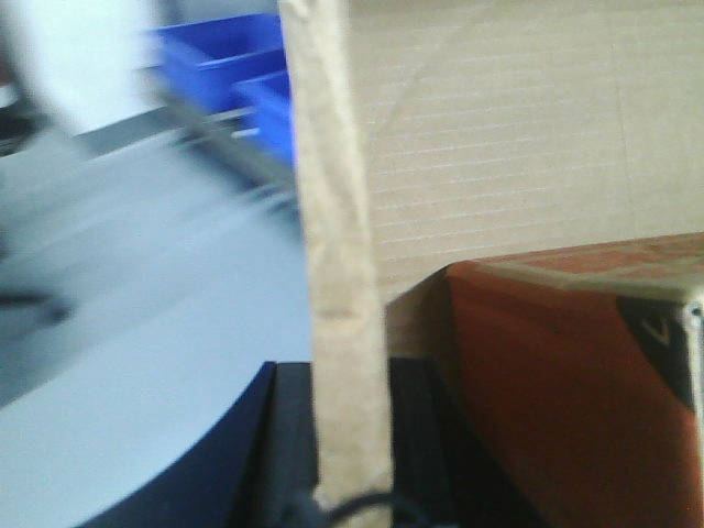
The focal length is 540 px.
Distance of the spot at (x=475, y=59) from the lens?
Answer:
Approximately 24.8 centimetres
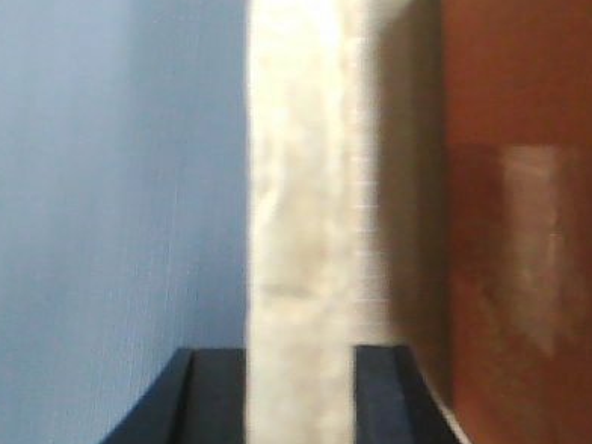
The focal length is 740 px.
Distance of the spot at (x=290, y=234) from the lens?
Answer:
Approximately 9.1 centimetres
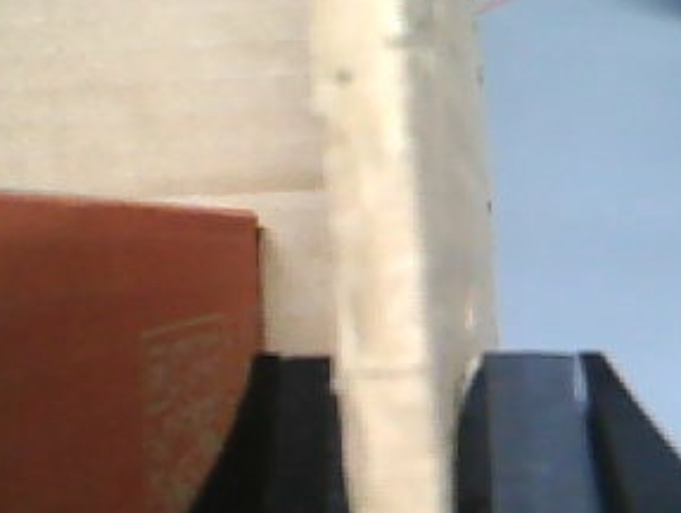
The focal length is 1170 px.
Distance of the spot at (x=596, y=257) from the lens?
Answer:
Approximately 152.2 centimetres
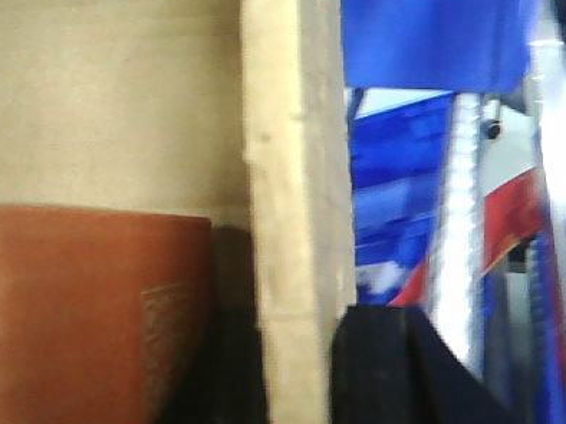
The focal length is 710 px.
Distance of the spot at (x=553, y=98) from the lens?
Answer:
Approximately 73.0 centimetres
